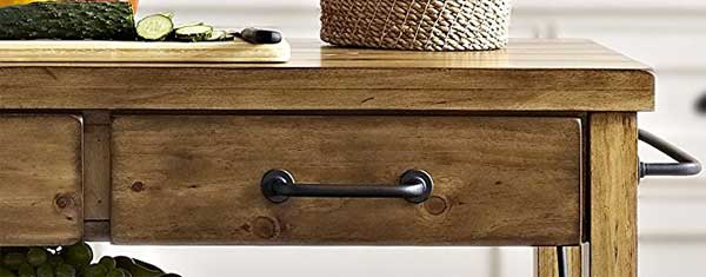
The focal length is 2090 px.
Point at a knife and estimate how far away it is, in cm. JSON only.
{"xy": [259, 35], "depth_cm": 202.0}
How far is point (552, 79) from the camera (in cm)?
193.4
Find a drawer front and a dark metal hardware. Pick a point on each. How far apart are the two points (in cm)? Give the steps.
Drawer front: pixel (347, 151), depth ≈ 194.6 cm
Dark metal hardware: pixel (292, 189), depth ≈ 193.7 cm
Offset in the image plane ≈ 6.2 cm
Depth offset = 194.6 − 193.7 = 0.9 cm
Distance = √(offset in the image plane² + depth offset²) = √(6.2² + 0.9²) = 6.3 cm
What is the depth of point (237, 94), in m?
1.93
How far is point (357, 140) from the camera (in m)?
1.95
